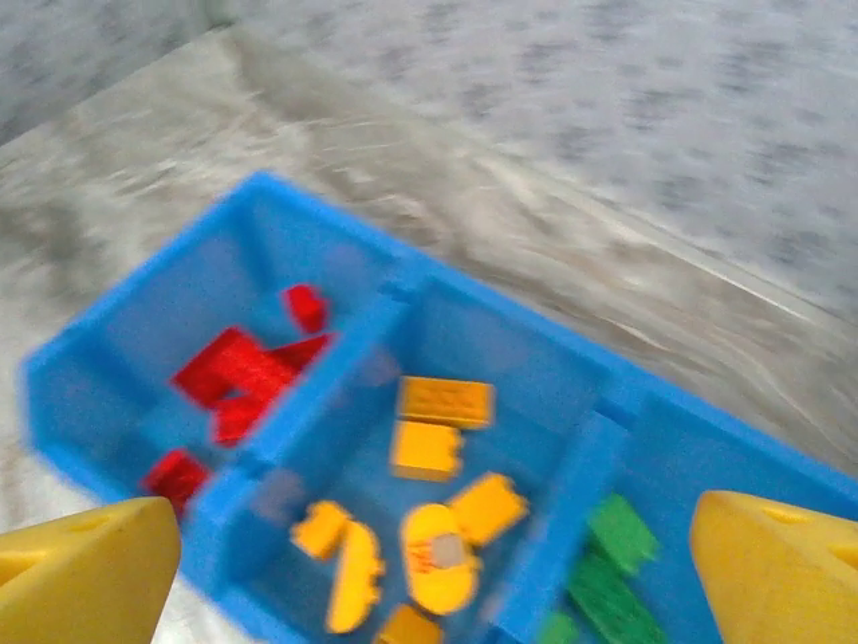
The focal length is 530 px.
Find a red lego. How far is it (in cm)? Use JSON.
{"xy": [309, 307], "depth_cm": 42.3}
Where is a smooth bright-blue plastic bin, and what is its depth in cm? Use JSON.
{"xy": [587, 425], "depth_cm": 29.3}
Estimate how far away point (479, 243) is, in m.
0.509
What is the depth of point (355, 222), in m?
0.369
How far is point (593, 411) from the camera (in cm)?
29.9
